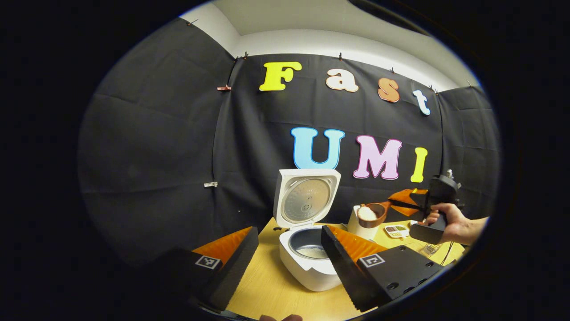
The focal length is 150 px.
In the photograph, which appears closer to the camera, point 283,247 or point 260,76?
point 283,247

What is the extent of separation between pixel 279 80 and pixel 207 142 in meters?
0.682

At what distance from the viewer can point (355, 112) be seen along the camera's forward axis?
0.810m

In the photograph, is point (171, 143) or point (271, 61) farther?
point (271, 61)

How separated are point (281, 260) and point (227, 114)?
3.276 ft

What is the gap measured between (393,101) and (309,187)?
985 mm

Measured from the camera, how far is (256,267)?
0.368 m

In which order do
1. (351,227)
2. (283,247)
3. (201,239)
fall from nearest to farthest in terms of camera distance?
(283,247)
(351,227)
(201,239)

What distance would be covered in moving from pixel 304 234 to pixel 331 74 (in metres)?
1.107

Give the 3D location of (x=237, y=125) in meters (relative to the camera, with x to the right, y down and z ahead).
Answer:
(-0.317, -0.271, 0.889)

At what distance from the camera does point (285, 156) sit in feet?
2.847

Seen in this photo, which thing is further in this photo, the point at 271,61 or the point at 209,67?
the point at 271,61

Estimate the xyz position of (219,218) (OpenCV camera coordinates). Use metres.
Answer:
(-0.472, 0.470, 0.888)

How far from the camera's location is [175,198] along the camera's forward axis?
0.571 m

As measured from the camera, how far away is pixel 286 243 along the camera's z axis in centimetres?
39.5

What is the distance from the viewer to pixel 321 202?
1.677 feet

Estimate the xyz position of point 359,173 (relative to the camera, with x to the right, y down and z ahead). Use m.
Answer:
(0.476, 0.083, 0.816)

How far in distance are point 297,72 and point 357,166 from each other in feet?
2.762

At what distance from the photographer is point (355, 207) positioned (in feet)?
2.220

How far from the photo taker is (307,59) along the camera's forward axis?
0.820 m

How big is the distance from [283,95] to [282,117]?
0.180 metres

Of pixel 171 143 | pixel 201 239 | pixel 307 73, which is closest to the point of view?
pixel 171 143

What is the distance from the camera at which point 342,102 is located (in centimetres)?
81.7
